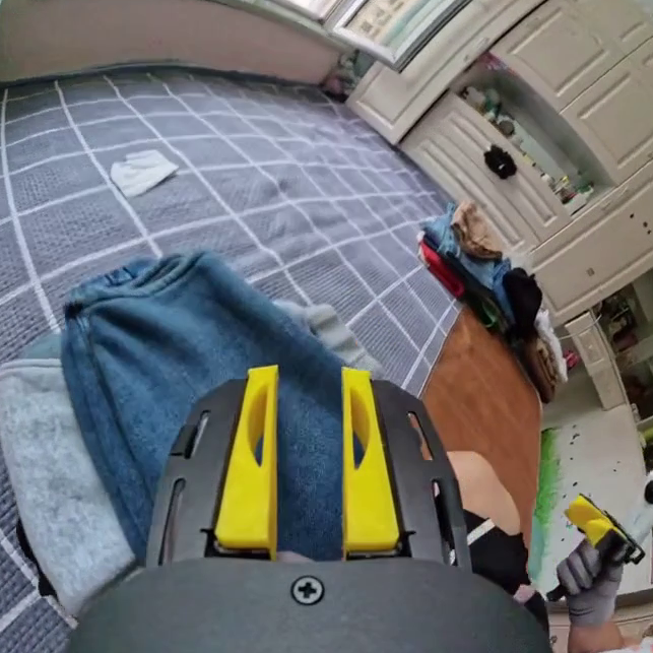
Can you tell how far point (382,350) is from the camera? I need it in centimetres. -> Depth: 76.9 centimetres.
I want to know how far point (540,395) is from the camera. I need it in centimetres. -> 146.1 centimetres from the camera.
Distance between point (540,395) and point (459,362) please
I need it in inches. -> That's roughly 38.3 inches.
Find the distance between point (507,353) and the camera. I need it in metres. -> Its depth is about 1.414 metres.
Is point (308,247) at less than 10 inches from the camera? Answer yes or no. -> No.
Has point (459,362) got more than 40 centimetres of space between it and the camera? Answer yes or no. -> Yes.
